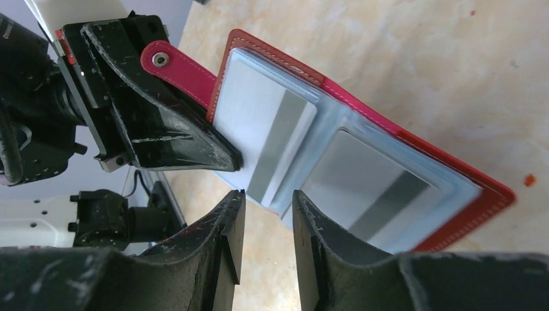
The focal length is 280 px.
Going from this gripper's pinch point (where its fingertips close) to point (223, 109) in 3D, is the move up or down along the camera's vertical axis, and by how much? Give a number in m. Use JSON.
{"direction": "up", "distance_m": 0.049}

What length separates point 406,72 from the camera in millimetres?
220

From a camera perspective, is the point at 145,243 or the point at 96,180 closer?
the point at 145,243

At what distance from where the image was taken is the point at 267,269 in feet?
1.019

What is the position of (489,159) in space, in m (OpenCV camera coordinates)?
(0.134, 0.001, 0.172)

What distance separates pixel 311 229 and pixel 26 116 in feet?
0.859

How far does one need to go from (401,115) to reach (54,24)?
24.4 centimetres

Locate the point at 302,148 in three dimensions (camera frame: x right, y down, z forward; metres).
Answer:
(0.015, -0.005, 0.153)

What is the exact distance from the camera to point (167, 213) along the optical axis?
0.505 m

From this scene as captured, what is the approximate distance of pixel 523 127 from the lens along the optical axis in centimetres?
16.2

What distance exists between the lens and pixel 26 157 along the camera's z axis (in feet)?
0.810

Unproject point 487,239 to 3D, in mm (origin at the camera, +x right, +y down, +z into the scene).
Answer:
(130, 50, 169)

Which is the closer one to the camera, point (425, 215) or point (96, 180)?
point (425, 215)

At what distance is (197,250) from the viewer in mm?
72

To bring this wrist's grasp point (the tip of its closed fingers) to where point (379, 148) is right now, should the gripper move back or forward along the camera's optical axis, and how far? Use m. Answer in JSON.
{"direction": "back", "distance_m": 0.019}

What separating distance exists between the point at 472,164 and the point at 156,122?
0.701 ft

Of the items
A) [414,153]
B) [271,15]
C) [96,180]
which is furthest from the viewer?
[96,180]

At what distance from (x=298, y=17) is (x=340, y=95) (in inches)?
9.15

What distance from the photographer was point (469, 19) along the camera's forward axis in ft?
0.625

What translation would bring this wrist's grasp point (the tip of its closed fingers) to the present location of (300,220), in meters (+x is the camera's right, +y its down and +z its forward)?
(0.014, 0.005, -0.036)

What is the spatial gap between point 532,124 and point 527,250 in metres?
0.071

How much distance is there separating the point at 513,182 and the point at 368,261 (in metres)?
0.155

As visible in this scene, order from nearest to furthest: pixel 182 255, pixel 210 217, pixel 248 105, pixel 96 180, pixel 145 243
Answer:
1. pixel 182 255
2. pixel 210 217
3. pixel 248 105
4. pixel 145 243
5. pixel 96 180

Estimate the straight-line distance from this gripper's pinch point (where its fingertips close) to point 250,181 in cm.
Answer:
3.8

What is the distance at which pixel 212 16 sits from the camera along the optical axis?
498 mm

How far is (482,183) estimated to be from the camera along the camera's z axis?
0.391 ft

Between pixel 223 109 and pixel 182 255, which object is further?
pixel 223 109
